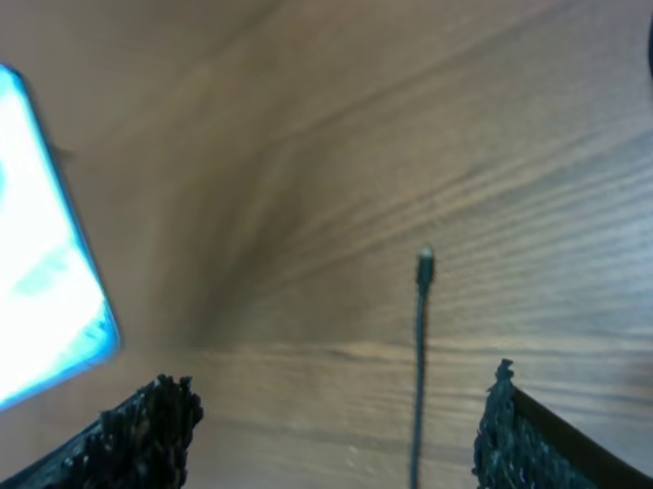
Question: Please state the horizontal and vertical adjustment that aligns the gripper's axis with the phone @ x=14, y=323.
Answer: left 0.144 m, then down 0.042 m

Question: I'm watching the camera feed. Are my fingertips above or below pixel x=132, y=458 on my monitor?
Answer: above

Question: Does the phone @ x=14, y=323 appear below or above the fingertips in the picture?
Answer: above

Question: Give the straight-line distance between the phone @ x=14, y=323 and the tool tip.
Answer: 0.174 m

